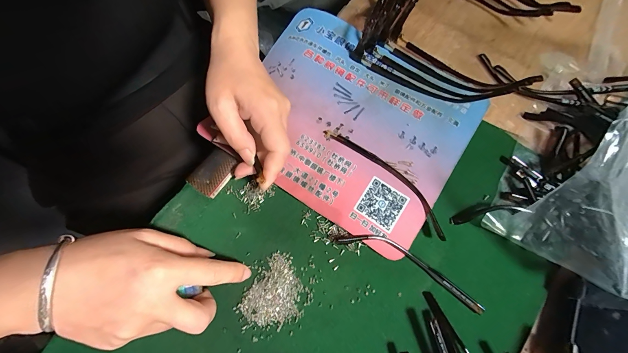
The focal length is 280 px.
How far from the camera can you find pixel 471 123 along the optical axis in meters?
0.29

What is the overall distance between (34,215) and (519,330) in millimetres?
1597

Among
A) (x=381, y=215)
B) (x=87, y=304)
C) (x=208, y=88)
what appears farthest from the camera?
(x=381, y=215)

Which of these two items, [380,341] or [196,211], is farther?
[196,211]

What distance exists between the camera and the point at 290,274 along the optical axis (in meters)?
0.25

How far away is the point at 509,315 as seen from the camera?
0.776ft

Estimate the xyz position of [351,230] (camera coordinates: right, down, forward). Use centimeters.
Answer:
(3.4, 4.8, 25.1)

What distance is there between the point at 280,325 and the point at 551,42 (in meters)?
0.41

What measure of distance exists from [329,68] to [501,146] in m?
0.19

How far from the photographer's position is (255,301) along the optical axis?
9.37 inches

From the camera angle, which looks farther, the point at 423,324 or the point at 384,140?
the point at 384,140

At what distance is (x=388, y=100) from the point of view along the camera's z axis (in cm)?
29.3

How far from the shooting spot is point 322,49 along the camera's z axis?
31.1cm

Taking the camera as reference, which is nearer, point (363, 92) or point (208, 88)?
point (208, 88)

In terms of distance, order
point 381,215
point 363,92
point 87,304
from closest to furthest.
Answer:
point 87,304, point 381,215, point 363,92

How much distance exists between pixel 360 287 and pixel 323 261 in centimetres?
3.9

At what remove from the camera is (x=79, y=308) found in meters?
0.17

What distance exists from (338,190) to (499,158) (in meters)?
0.16

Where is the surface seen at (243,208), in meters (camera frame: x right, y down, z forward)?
(-0.066, 0.030, 0.265)

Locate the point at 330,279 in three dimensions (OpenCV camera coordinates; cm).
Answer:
(1.4, 9.0, 24.6)

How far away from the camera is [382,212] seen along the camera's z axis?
0.26m

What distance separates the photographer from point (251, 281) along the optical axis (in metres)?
0.25
